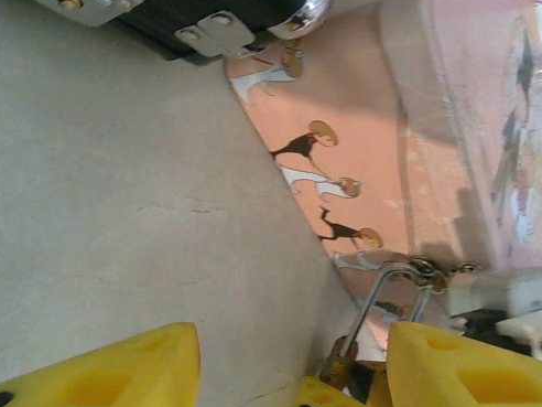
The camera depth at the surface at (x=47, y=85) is 5 inches.
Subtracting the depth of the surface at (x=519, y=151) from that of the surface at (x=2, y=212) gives -4 inches.
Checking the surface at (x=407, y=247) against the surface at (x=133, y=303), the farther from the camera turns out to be the surface at (x=407, y=247).
